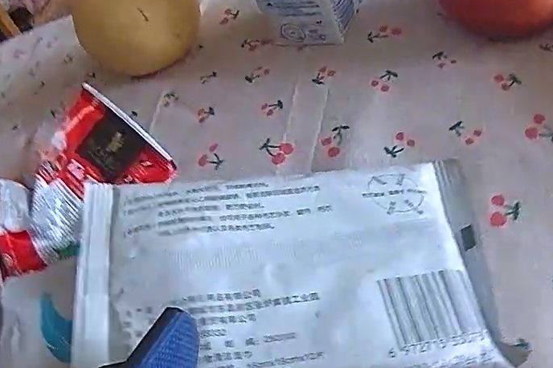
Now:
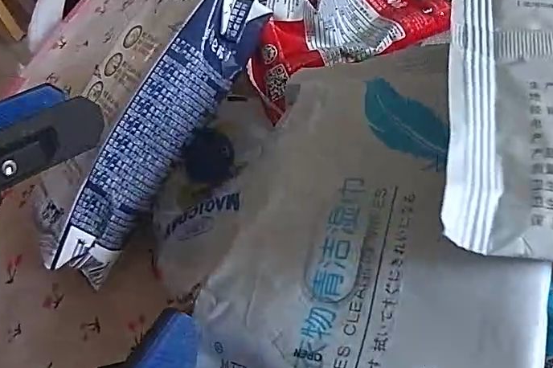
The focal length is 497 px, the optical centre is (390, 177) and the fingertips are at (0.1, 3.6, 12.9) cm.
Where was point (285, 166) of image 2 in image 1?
out of view
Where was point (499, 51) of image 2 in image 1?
[110, 287]
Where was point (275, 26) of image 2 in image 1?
[8, 236]
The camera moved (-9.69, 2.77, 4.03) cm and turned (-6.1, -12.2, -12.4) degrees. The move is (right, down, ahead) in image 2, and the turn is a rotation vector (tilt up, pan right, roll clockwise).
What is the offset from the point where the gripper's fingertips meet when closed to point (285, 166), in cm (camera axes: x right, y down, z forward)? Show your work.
Same point in image 1: out of view, so can't triangulate
Depth by eye ~ 13.0 cm
Right of the camera = (x - centre x) * depth / focal length = (285 - 390) * 13.0 / 497 = -2.7 cm
Down from the camera = (y - centre y) * depth / focal length = (166 - 177) * 13.0 / 497 = -0.3 cm
Offset = (right, down, depth) - fingertips = (-2.7, -0.3, 13.0) - (0.1, 3.6, 12.9) = (-2.8, -3.9, 0.1) cm
Would the fingertips close on that exact spot? no
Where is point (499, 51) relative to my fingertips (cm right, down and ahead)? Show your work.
Same point in image 1: (110, 287)
Lens distortion: too large to triangulate
Depth by eye ~ 11.3 cm
Right of the camera ~ 2.6 cm
Down from the camera ~ -3.0 cm
Offset = (right, down, depth) - fingertips = (2.6, -3.0, 11.3) - (0.1, 3.6, 12.9) = (2.5, -6.6, -1.6) cm
Would the fingertips close on that exact spot? no
